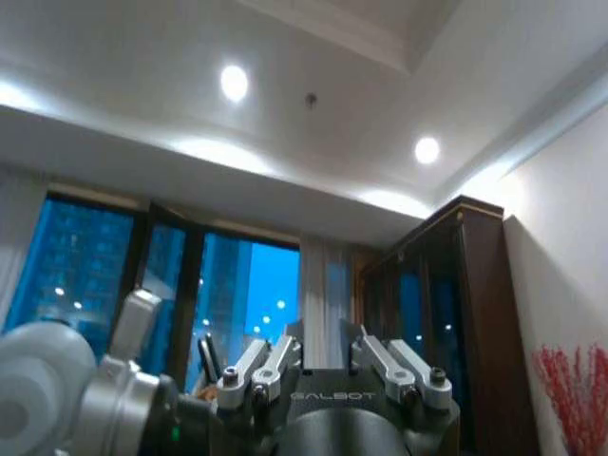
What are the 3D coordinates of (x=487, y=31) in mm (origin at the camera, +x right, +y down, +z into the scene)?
(1071, -891, 1802)

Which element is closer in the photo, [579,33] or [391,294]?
[579,33]

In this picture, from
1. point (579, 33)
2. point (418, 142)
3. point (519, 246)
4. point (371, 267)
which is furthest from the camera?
point (371, 267)

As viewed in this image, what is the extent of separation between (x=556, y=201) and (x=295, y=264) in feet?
7.465

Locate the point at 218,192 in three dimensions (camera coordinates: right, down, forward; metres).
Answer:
(-0.794, -0.281, 2.793)

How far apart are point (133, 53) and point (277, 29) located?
98.6 cm

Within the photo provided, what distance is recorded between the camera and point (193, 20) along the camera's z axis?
71.66 inches

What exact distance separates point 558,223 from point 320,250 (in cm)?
209.0

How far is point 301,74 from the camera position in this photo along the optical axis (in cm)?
207.9

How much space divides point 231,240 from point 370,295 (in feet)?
5.087

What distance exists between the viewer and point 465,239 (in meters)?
2.148

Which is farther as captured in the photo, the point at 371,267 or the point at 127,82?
the point at 371,267

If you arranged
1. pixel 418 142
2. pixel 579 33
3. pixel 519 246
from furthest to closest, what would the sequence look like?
pixel 418 142 > pixel 519 246 > pixel 579 33

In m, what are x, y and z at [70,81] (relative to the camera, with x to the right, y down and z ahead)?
(-1.700, -0.828, 2.223)

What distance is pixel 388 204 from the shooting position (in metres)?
2.889

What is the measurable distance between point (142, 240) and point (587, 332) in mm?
3193

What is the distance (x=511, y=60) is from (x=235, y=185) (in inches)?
83.82

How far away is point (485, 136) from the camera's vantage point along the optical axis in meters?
2.465

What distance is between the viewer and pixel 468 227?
7.173 ft

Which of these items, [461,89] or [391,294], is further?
[391,294]

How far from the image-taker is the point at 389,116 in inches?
92.29

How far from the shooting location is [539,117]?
85.93 inches

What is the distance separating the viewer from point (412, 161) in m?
2.749
